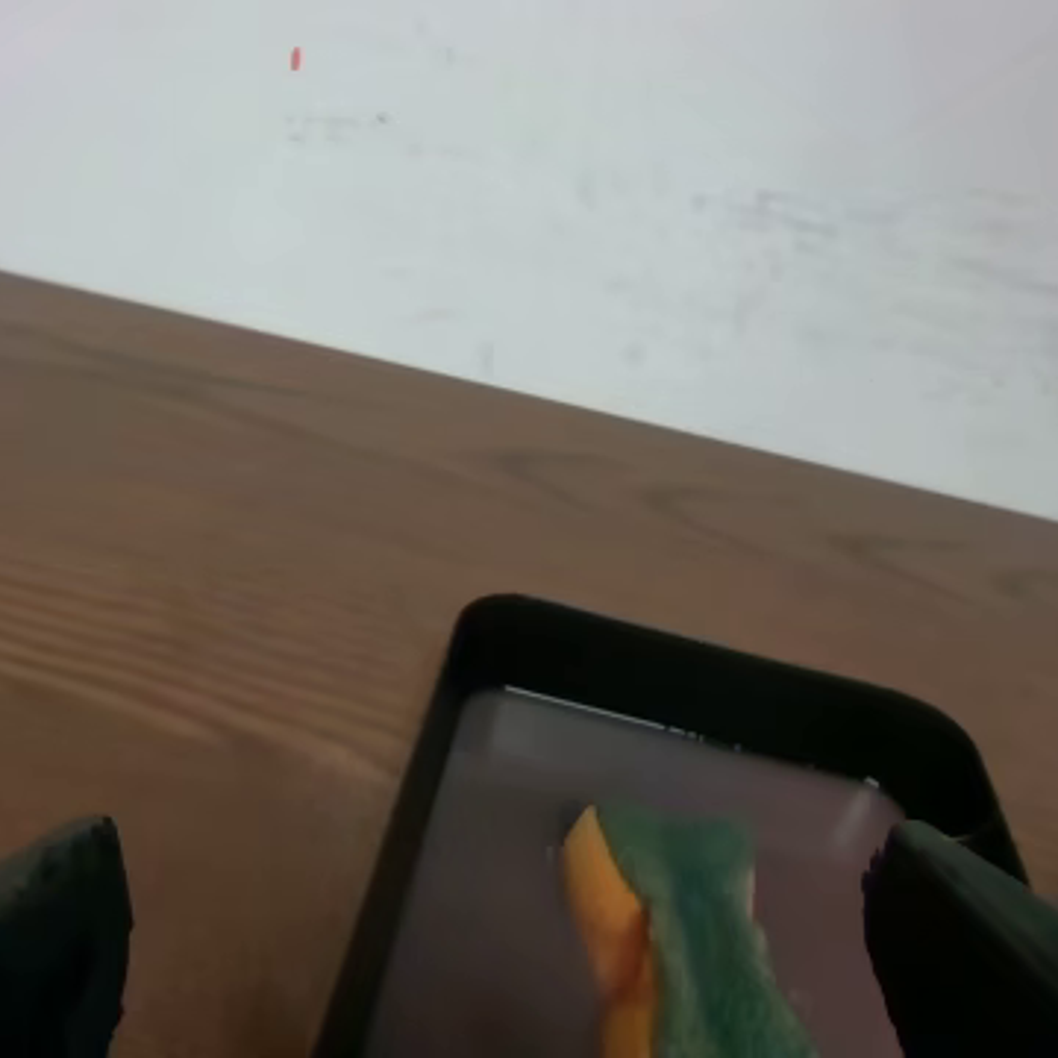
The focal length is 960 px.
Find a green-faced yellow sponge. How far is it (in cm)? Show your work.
Location: (659, 871)
Edges: (587, 956), (754, 920)
Apparent size = √((754 − 587)² + (956 − 920)²) = 171 px
Physical size ≈ 4.8 cm
Distance from the camera = focal length × physical size ÷ apparent size = 960 × 4.8 ÷ 171 = 26.9 cm
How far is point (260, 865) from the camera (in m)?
0.281
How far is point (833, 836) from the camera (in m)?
0.334
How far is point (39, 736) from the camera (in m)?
0.305
